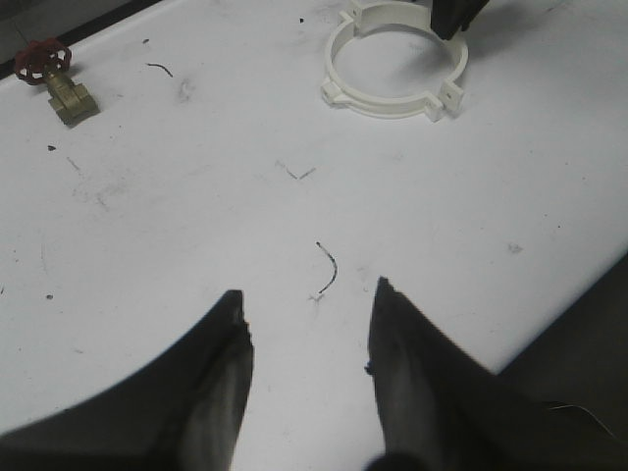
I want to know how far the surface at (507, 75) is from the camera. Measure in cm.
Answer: About 45.2cm from the camera.
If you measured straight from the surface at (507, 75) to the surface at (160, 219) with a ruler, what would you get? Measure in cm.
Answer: About 33.9cm apart.
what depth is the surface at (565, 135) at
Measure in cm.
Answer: It's roughly 41.6cm from the lens.
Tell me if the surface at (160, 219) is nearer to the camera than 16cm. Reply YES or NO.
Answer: NO
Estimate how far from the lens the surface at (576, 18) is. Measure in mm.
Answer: Its depth is about 486mm.
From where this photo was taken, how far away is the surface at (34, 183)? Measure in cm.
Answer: The camera is 41.4cm from the surface at (34, 183).
